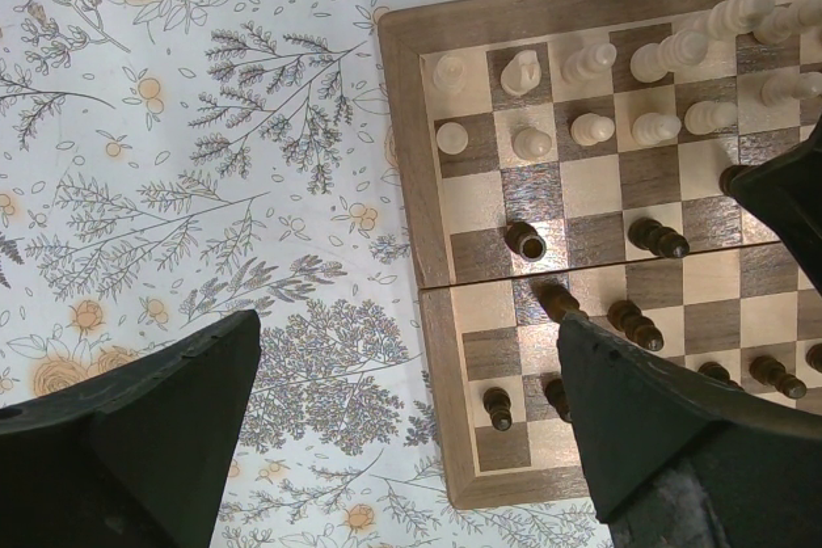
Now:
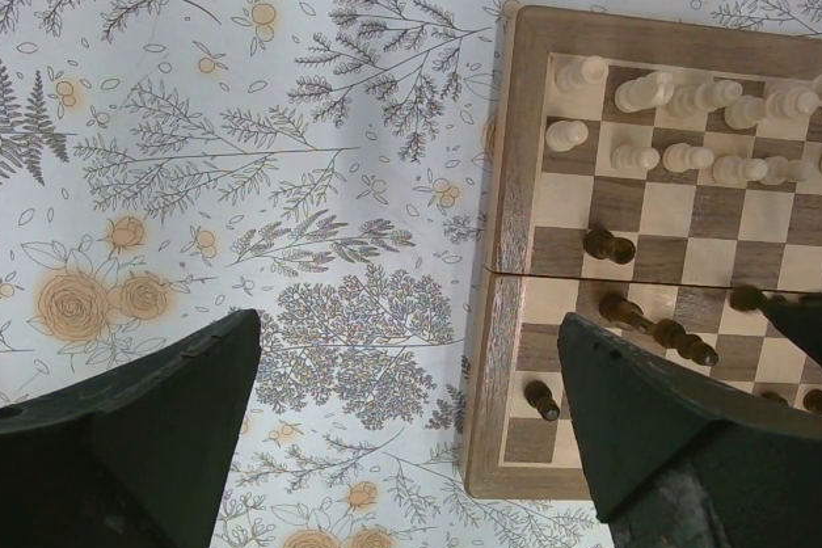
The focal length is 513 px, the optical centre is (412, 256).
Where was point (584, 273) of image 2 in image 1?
[515, 271]
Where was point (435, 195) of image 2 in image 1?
[354, 221]
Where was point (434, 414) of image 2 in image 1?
[409, 432]
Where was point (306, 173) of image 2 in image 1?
[227, 228]
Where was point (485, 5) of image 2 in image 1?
[355, 21]
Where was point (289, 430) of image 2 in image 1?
[276, 467]
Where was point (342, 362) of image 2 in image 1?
[308, 396]
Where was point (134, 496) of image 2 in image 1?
on the gripper
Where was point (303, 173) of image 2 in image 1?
[225, 228]
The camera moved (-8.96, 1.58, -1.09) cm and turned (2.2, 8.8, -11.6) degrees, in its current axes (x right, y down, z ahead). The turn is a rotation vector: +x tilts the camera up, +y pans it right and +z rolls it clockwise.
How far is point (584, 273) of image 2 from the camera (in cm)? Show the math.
Same point in image 1: (515, 271)
Lens distortion: small
With the camera's turn undone = (515, 271) rotated by (-2.2, -8.8, 11.6) degrees = (429, 302)
Disparity in x = 429 - 584 = -155 px
Pixels from centre = 429 - 412 = 17 px
Depth = (focal length · move right - pixels from centre · move ahead) / disparity = (513 · (-8.96) - 17 · (-1.09)) / (-155) = (-4596.48 - (-18.53)) / (-155) = -4577.95 / (-155) = 29.5 cm
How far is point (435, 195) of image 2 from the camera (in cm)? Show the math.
Same point in image 1: (354, 221)
Lens distortion: small
With the camera's turn undone = (354, 221) rotated by (-2.2, -8.8, 11.6) degrees = (279, 221)
Disparity in x = 279 - 435 = -156 px
Pixels from centre = 279 - 412 = -133 px
Depth = (focal length · move right - pixels from centre · move ahead) / disparity = (513 · (-8.96) - (-133) · (-1.09)) / (-156) = (-4596.48 - 144.97) / (-156) = -4741.45 / (-156) = 30.4 cm
